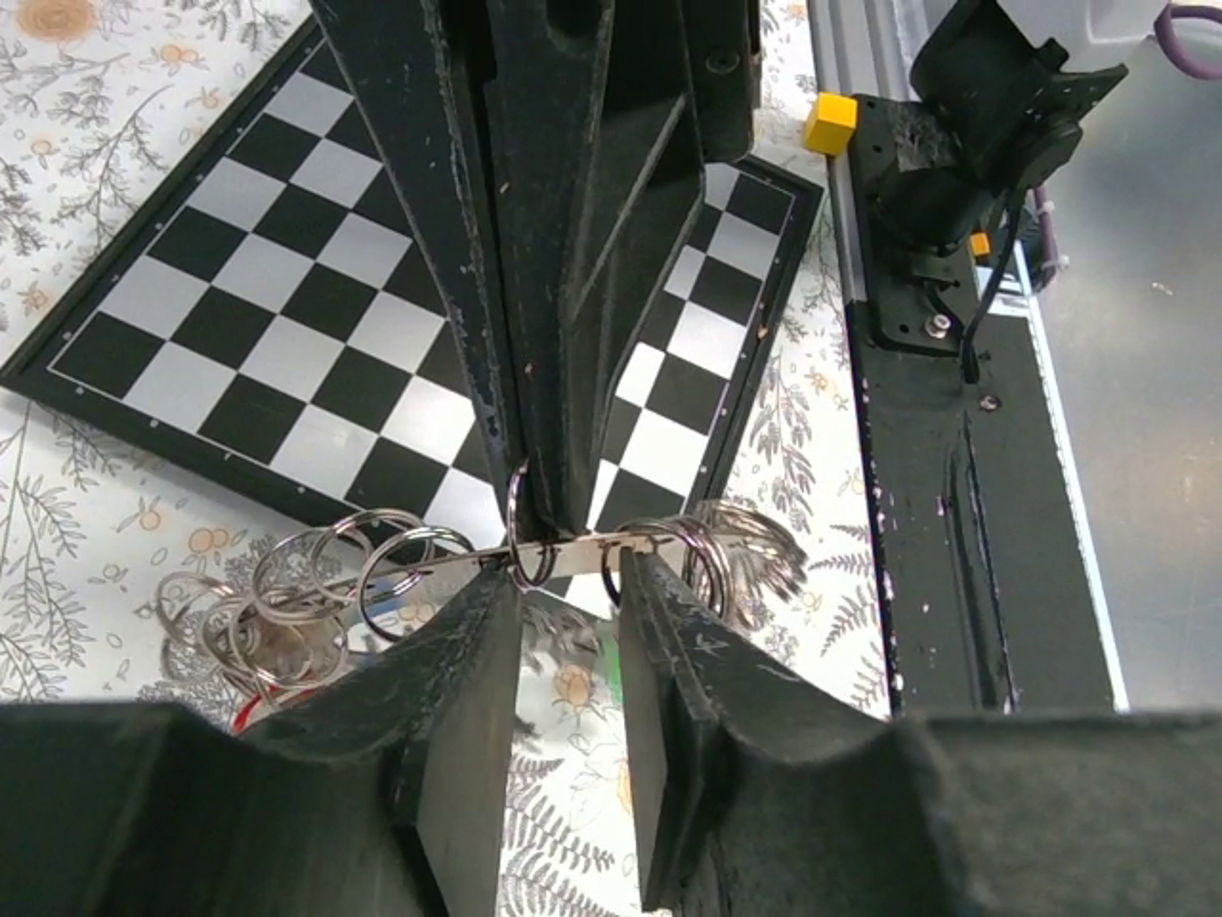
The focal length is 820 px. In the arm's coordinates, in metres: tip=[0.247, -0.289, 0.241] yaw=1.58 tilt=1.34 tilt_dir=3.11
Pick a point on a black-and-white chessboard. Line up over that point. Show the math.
Black-and-white chessboard: at (245, 344)
Going straight down, the gripper lands at: (566, 570)
Gap right in the picture ≈ -0.120 m
Gap up in the picture ≈ 0.171 m
Picture right, in the arm's axes = (cos(yaw), sin(yaw)) = (cos(1.58), sin(1.58)) = (-0.009, 1.000)
Picture up, in the arm's axes = (-sin(yaw), cos(yaw)) = (-1.000, -0.009)
Move = gap right * picture right + gap up * picture up = -0.120 * (-0.009, 1.000) + 0.171 * (-1.000, -0.009) = (-0.170, -0.122) m
Target = tip + move = (0.247, -0.289) + (-0.170, -0.122) = (0.077, -0.411) m
Length of the move = sqrt((-0.170)^2 + (-0.122)^2) = 0.209 m
Lined up before moving (within 0.02 m)? 0.209 >= 0.02, so no
